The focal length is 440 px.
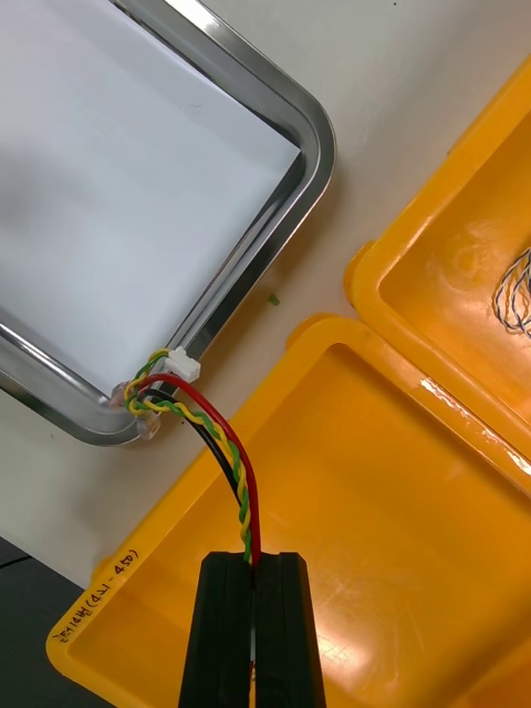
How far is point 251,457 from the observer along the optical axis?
32.4 centimetres

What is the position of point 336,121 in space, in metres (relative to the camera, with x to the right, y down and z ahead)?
(0.051, -0.146, 0.273)

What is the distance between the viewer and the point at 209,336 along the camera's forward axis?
27.4 centimetres

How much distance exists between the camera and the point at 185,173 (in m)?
0.28

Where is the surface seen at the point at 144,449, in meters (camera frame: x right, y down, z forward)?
(-0.084, 0.072, 0.328)

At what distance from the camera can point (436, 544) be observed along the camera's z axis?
33.9 cm

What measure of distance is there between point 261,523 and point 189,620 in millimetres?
114

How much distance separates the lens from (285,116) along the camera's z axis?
25.7 centimetres

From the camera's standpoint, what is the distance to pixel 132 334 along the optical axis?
30.4 centimetres

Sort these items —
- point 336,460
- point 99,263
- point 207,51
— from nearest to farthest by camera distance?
point 207,51, point 99,263, point 336,460

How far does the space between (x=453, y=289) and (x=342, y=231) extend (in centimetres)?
8.4

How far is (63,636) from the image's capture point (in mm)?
285

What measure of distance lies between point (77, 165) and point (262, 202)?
12.1cm

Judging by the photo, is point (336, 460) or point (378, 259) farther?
point (336, 460)

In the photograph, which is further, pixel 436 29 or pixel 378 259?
pixel 436 29

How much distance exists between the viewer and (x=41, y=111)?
0.891 ft

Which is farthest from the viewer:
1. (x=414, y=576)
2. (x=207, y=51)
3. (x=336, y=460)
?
(x=414, y=576)

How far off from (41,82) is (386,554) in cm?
41.0

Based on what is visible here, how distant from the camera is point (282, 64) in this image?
0.871 feet

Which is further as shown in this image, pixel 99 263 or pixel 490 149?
pixel 99 263

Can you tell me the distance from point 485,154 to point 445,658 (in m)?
0.39

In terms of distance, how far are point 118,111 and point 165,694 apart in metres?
0.41

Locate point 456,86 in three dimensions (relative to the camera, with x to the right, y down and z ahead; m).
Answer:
(0.123, -0.164, 0.265)
